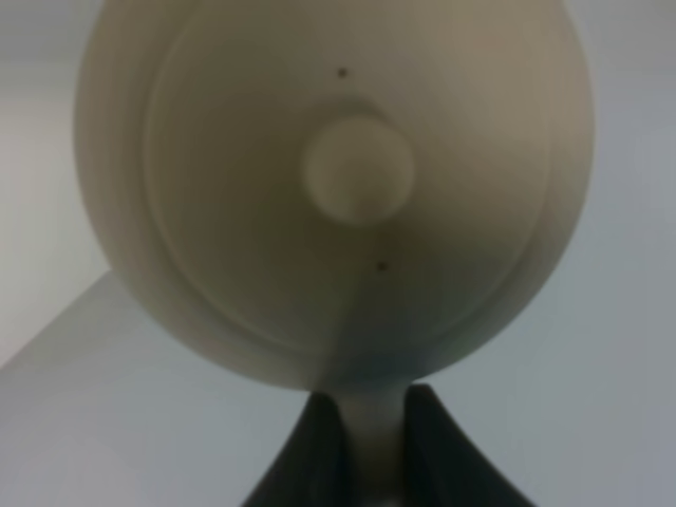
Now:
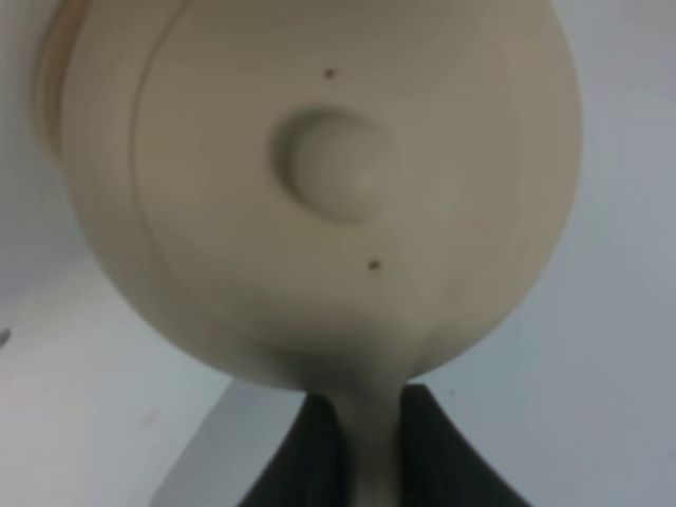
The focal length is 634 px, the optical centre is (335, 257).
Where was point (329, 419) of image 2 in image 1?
on the gripper
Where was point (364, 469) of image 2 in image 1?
moved
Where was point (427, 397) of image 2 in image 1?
on the gripper
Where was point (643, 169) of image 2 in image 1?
out of view
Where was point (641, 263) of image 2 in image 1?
out of view
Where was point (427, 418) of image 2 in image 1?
on the gripper
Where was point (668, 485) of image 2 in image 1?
out of view
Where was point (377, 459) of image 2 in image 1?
moved
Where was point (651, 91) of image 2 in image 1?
out of view
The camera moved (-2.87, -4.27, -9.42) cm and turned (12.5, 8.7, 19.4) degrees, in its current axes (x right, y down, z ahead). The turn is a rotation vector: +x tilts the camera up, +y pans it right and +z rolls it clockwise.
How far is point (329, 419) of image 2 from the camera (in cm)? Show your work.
Match in image 1: it moves with the camera, so can't triangulate
Estimated depth ≈ 10.3 cm
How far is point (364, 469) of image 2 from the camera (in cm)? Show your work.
Match in image 1: it moved, so can't triangulate
Estimated depth ≈ 10.5 cm
